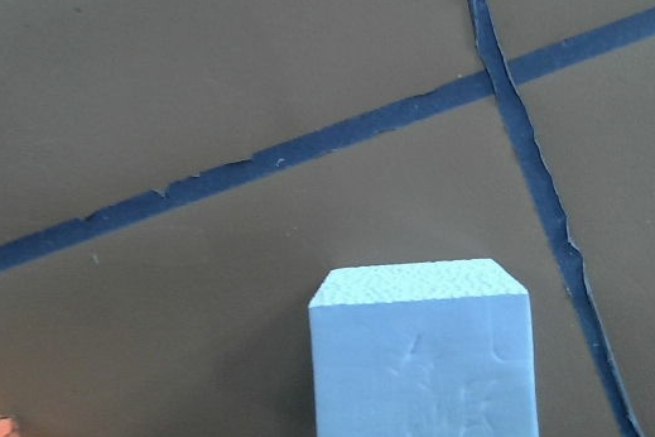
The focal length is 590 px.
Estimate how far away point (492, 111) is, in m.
0.216
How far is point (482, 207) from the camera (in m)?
0.215
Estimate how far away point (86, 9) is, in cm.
22.5
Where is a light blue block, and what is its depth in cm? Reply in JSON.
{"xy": [422, 345], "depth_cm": 15.5}
